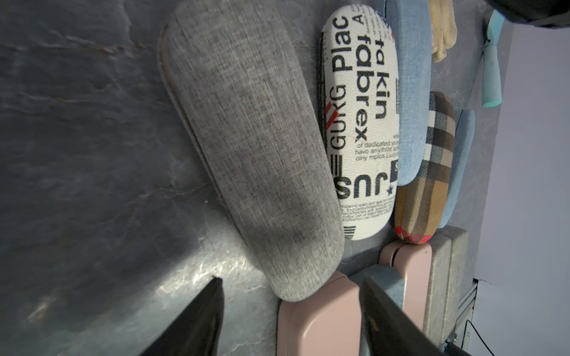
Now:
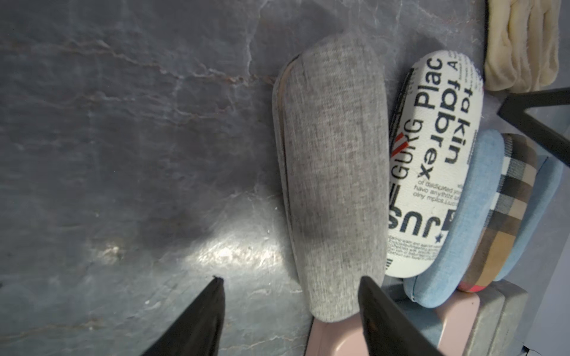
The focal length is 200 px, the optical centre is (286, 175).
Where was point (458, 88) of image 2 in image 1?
[369, 42]
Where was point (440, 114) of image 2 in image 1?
[359, 73]
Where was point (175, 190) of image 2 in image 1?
[49, 202]
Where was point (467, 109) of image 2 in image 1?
[382, 61]
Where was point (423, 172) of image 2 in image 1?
[359, 135]
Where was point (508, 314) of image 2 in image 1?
[456, 253]
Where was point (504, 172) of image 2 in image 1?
[432, 124]
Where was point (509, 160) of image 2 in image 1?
[434, 113]
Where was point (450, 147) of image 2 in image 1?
[377, 103]
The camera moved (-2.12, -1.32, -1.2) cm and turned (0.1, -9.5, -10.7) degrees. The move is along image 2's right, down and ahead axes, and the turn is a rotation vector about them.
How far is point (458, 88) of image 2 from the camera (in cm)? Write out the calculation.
Match in image 1: (369, 42)
Lens distortion: small, but non-square pixels can throw off triangulation
Depth by eye: about 12.8 cm
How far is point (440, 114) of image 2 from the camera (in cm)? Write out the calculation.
Match in image 1: (359, 73)
Lens distortion: small, but non-square pixels can throw off triangulation
Depth by eye: about 12.8 cm
